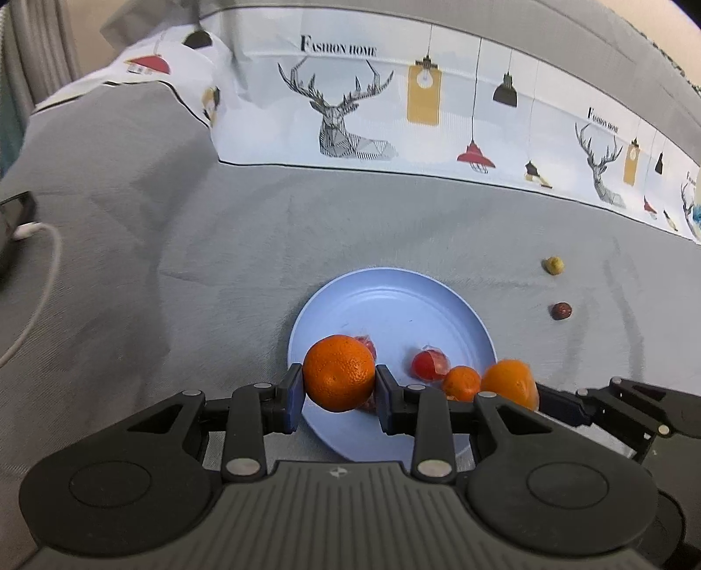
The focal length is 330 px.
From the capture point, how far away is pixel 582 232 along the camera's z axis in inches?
17.84

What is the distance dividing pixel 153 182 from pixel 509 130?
1.944ft

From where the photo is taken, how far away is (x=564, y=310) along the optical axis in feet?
1.12

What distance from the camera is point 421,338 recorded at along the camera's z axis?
1.011ft

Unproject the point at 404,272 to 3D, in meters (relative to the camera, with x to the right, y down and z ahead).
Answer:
(0.064, -0.020, 0.326)

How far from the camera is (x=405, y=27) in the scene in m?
0.40

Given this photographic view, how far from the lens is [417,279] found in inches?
12.87

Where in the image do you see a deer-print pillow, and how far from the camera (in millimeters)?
(394, 109), 482 millimeters

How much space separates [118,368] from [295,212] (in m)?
0.27

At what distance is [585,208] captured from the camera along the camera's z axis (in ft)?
1.62

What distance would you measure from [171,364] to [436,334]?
9.98 inches

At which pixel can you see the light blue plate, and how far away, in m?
(394,307), 0.321 m

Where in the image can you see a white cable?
(56,254)

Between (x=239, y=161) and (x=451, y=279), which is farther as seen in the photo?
(x=239, y=161)

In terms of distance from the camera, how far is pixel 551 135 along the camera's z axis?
1.673 feet

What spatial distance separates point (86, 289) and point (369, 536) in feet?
0.72

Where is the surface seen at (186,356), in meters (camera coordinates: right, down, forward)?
(-0.140, 0.058, 0.268)

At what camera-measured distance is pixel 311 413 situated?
0.803 ft

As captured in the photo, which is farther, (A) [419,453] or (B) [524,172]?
(B) [524,172]

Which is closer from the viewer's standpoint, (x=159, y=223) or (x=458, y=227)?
(x=159, y=223)
